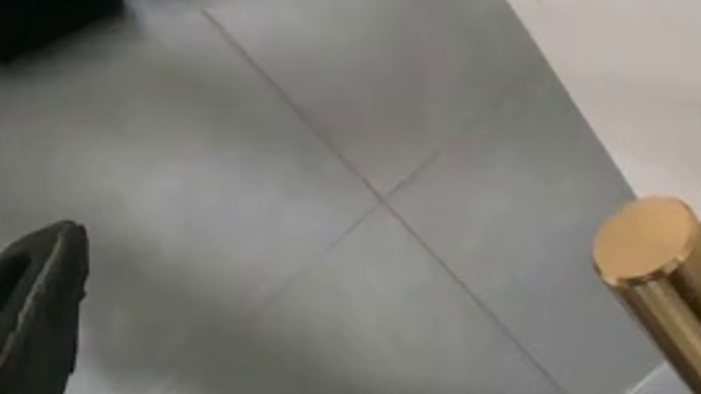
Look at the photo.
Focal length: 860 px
Q: In this image, is pixel (544, 127) over 39 centimeters away from the camera? (Y/N)
A: Y
Q: how far away is pixel (484, 179) from the camera in this shot
Tell me briefly.
A: Roughly 63.6 centimeters.
Q: Pixel (376, 140) vs pixel (439, 363): is the first one nearer the camera? (Y/N)
A: Y
Q: From where this photo was taken, how far away is pixel (124, 295)? Tell me briefly.
A: I'd estimate 63.4 centimeters.
Q: From this vantage point, how far off is pixel (355, 311)? Tell me briefly.
A: The depth is 68.3 centimeters.
Q: Find the depth of pixel (266, 387). Tell me briefly.
A: Pixel (266, 387) sits about 70.5 centimeters away.
Q: How far is it from pixel (439, 363) over to pixel (484, 179)? Tell me briefly.
A: About 18.2 centimeters apart.
